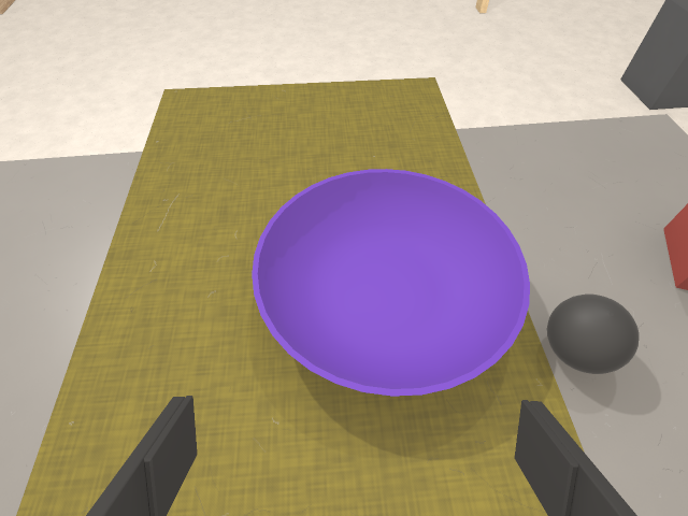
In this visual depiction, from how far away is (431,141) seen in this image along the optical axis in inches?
13.05

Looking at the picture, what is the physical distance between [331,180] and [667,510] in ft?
0.762

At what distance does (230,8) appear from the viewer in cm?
216.6

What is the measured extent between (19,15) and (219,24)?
3.521ft

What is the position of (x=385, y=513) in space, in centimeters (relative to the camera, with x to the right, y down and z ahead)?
(1.8, 11.1, 17.6)

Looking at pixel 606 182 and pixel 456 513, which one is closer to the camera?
pixel 456 513

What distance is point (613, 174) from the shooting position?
30.7 cm

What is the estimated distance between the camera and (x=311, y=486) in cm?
18.3

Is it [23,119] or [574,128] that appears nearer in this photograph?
[574,128]

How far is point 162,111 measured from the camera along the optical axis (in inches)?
14.11

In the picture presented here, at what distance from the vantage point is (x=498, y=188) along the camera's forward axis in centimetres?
29.9

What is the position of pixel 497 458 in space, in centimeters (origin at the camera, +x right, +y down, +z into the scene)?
(7.2, 9.4, 18.9)

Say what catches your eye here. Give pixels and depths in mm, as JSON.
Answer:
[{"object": "ball", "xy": [592, 333], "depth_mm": 188}, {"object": "bowl", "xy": [390, 282], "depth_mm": 244}]

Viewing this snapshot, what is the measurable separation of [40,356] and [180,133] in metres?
0.199

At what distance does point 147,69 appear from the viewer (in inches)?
70.40

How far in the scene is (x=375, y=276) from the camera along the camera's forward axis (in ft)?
0.808

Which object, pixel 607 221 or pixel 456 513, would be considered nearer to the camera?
pixel 456 513

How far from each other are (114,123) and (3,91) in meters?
0.579
